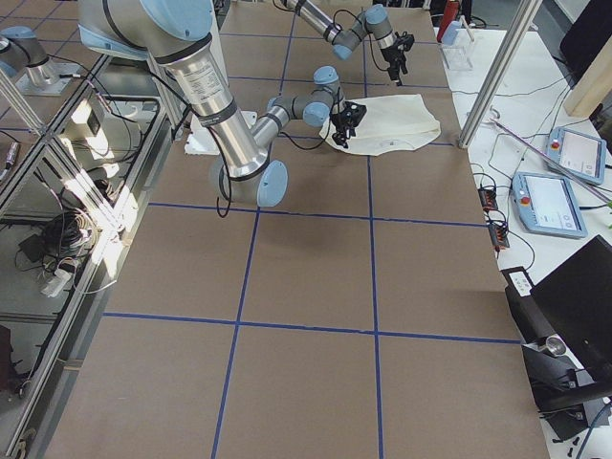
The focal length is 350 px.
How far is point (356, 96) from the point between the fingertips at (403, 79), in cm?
21.5
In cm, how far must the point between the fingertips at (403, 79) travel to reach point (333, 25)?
38.4
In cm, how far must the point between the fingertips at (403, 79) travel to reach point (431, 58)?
41.1
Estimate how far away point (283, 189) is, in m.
0.91
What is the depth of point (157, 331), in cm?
100.6
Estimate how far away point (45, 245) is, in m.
1.98
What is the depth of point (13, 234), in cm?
205.5
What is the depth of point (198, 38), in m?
0.62
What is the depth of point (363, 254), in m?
1.15
